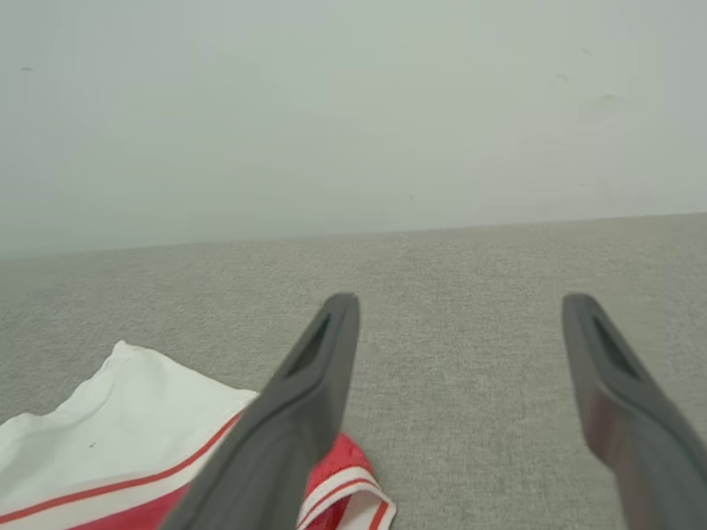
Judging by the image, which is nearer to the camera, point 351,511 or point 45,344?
point 351,511

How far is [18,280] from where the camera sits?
1.697 ft

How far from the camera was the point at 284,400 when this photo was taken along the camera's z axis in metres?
0.082

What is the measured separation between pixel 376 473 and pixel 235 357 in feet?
0.439

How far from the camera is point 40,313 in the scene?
442 mm

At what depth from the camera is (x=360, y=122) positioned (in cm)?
59.7

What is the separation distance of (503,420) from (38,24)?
66.1 centimetres

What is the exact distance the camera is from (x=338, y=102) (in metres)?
0.591

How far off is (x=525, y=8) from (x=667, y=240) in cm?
28.4

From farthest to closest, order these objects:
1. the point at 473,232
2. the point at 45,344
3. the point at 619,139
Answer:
the point at 619,139 → the point at 473,232 → the point at 45,344

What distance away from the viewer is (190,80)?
2.032 feet

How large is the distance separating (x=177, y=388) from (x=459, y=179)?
0.402 meters

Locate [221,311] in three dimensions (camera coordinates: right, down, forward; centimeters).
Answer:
(-9.2, 3.3, 38.8)

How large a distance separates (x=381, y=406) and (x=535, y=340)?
0.326 ft

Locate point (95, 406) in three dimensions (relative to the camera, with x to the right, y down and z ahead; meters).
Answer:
(-0.144, 0.081, 0.317)

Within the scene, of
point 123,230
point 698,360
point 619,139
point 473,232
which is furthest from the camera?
point 123,230

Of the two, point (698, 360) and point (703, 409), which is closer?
point (703, 409)

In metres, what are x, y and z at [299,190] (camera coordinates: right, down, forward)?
(-0.063, -0.092, 0.654)

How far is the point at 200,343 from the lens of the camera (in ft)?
1.173

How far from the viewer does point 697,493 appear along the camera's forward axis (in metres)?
0.059

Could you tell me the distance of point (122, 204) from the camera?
71.8cm

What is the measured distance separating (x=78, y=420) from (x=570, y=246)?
347mm

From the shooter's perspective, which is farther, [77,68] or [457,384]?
[77,68]
